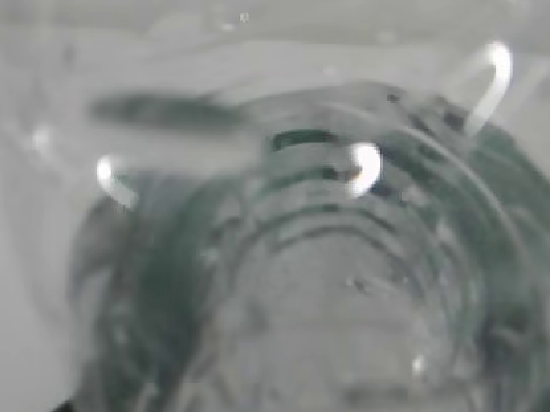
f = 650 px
In the actual world, the spot at pixel [17, 355] is how far from the spot at pixel [3, 171], in inches? Round it. Format: JSON
Answer: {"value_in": 5}
What distance separates the spot at pixel [3, 171] from the camera, in inches? Round it. Format: JSON
Answer: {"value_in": 12}
How far from the camera would you say the spot at pixel [17, 355] is, in inches? Round it. Format: JSON
Answer: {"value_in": 9}
Please report the distance between the lens and the spot at pixel [16, 382]. Give it in inches. Round it. Format: JSON
Answer: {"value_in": 8}
Report the depth value at the spot at pixel [55, 366]. Give it in inches. Round it. Format: JSON
Answer: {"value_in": 9}
How far does the camera sit from the spot at pixel [12, 293], in inches? Round it. Format: JSON
Answer: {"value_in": 10}
